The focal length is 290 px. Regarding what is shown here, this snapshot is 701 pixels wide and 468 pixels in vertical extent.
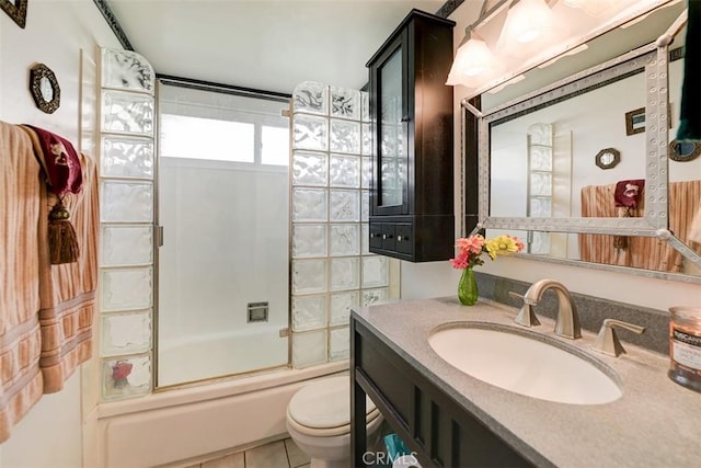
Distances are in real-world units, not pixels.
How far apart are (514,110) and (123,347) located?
2.03 meters

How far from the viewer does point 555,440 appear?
425 millimetres

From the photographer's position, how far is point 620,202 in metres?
0.78

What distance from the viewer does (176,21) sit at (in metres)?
1.41

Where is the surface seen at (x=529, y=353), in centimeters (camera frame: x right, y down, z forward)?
(50, 33, 82)

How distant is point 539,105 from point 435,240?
0.60 meters

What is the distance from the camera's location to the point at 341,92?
177 cm

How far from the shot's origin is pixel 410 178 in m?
1.25

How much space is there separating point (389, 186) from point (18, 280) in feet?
4.29

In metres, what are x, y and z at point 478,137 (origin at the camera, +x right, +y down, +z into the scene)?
(0.53, -0.40, 1.21)

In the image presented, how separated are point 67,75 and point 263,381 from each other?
5.30 feet

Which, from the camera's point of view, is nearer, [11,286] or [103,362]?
[11,286]

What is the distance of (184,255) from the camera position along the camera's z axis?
2.19 m

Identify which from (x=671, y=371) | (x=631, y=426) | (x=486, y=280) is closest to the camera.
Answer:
(x=631, y=426)

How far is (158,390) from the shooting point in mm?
1506

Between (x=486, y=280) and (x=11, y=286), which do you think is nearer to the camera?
(x=11, y=286)

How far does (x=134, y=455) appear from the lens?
140 cm

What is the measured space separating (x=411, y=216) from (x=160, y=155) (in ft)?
5.72

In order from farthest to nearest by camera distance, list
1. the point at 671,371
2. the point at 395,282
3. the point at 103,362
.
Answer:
1. the point at 395,282
2. the point at 103,362
3. the point at 671,371

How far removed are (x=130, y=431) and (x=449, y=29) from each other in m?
2.36

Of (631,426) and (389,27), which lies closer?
(631,426)

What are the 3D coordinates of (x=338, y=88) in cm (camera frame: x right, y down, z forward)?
(-7, -87, 176)

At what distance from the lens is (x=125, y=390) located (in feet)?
4.74
